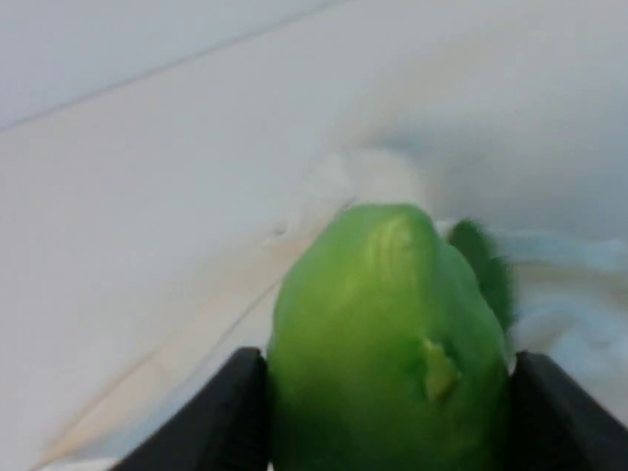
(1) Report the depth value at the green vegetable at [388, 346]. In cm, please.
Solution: 9
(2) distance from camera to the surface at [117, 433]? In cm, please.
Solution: 37
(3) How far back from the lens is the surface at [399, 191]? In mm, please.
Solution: 378
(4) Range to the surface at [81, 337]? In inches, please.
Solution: 16
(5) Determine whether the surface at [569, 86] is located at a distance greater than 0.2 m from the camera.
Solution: Yes.
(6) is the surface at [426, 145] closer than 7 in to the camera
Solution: No.
